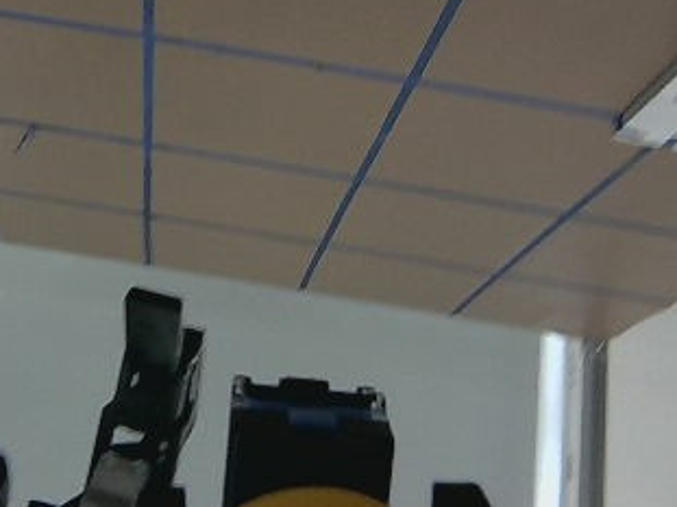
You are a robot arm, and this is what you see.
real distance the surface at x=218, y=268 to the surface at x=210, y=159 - 42.4 centimetres
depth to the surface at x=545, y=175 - 107.5 centimetres
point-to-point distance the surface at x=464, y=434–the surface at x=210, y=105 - 178.4 centimetres
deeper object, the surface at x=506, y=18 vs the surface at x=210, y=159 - the surface at x=210, y=159
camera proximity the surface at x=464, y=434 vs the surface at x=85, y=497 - the surface at x=85, y=497
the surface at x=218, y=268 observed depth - 153.0 centimetres
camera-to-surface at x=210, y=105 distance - 99.5 centimetres
